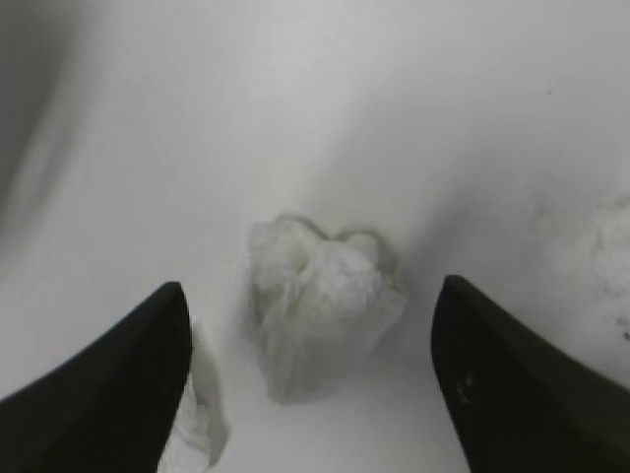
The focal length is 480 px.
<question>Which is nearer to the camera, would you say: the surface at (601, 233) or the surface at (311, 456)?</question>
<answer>surface at (601, 233)</answer>
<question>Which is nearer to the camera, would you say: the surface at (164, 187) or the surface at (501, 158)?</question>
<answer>surface at (501, 158)</answer>
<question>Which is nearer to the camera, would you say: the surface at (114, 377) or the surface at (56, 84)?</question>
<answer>surface at (114, 377)</answer>
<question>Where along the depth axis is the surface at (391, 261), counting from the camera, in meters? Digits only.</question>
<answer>0.148</answer>
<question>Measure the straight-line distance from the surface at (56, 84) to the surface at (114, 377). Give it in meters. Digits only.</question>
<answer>0.116</answer>
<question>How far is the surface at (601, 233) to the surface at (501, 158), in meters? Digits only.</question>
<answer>0.034</answer>
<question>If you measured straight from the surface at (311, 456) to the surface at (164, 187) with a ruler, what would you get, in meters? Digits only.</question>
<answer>0.105</answer>
